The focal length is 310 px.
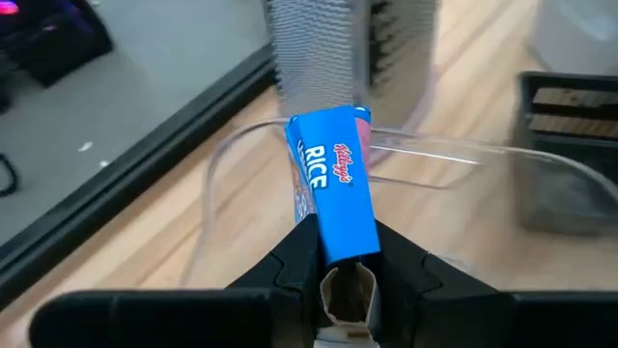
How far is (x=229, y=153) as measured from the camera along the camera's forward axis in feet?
0.918

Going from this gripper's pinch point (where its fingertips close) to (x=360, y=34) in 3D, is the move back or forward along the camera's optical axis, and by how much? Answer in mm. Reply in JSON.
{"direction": "forward", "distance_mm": 68}

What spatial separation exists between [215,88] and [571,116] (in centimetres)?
30.1

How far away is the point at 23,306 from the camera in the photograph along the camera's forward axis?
22.5cm

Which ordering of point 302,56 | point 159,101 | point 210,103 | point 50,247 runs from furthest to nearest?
1. point 159,101
2. point 210,103
3. point 50,247
4. point 302,56

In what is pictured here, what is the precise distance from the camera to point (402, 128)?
269 millimetres

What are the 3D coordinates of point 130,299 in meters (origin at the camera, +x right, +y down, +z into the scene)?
(-0.020, 0.014, 0.035)

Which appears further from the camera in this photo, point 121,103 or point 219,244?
point 121,103

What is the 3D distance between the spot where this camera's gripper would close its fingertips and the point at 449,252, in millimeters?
138

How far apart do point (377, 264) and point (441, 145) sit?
0.684 feet

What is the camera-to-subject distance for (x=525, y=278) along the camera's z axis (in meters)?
0.200

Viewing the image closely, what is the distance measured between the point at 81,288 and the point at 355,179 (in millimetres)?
239

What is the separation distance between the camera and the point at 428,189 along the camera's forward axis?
0.791 ft

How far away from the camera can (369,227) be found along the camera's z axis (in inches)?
3.51

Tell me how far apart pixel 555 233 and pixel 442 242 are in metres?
0.076

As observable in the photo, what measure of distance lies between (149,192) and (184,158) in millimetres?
42

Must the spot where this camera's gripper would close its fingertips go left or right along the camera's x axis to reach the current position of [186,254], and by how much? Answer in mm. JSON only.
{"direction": "left", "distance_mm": 104}

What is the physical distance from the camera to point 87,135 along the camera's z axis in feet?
5.005

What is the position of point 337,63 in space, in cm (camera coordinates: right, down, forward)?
(1.6, -7.1, 19.5)

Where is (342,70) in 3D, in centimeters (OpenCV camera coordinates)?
(1.9, -6.7, 19.7)

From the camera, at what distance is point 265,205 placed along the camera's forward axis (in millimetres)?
248

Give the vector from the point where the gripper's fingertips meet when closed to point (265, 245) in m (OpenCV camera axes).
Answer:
(-0.044, 0.031, 0.122)

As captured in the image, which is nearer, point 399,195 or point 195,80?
point 399,195

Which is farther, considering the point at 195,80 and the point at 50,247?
the point at 195,80

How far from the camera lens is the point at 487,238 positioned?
21.6 cm

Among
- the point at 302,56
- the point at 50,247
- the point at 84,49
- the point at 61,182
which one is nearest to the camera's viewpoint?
the point at 302,56

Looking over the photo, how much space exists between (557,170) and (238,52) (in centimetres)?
177.3
